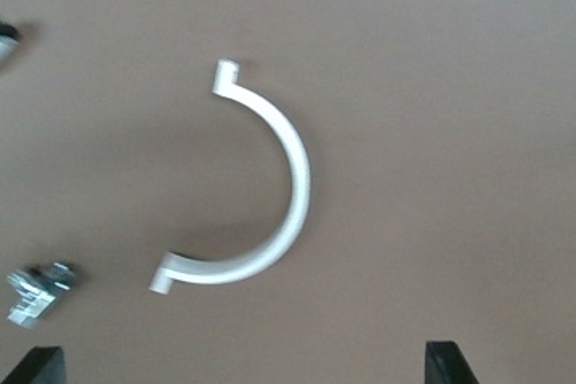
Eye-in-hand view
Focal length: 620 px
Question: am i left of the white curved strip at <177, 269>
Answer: no

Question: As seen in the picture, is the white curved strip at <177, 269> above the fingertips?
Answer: yes

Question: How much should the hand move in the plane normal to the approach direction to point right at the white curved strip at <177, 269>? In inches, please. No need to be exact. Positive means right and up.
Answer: (-3, -3)

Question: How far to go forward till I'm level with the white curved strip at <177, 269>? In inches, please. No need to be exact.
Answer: 13

